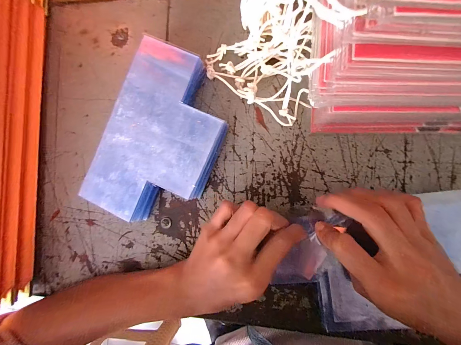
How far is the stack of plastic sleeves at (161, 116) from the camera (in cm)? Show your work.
Opposite edges: (194, 54), (126, 221)
Physical span ≈ 18.3 cm
Span in pixels = sqrt((194 - 126)^2 + (221 - 54)^2) = 180 px
Focal length ≈ 220 px
Depth = focal length * physical span / span in pixels = 220 * 18.3 / 180 = 22.4 cm
